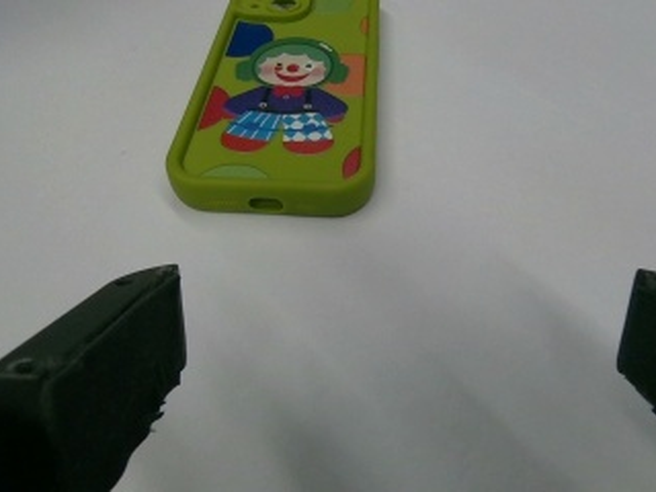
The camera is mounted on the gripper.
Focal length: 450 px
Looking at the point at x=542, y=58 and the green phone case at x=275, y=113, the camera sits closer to the green phone case at x=275, y=113.
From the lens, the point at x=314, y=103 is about 181 millimetres away.
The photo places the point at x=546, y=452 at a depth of 113 millimetres.
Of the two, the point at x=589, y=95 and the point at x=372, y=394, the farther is the point at x=589, y=95.
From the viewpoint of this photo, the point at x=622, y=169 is 168 millimetres away.
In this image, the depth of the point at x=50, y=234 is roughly 163 millimetres.
